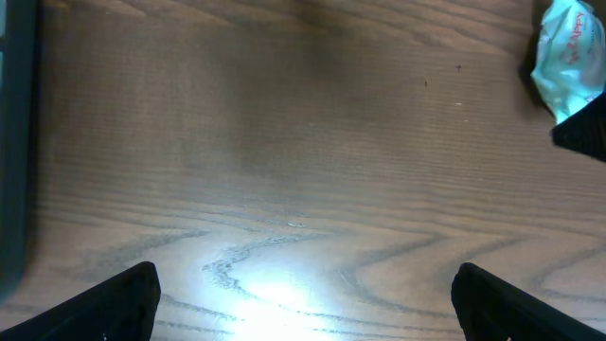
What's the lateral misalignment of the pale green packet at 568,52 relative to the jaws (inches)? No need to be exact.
10 inches right.
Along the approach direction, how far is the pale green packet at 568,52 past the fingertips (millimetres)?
231 millimetres.
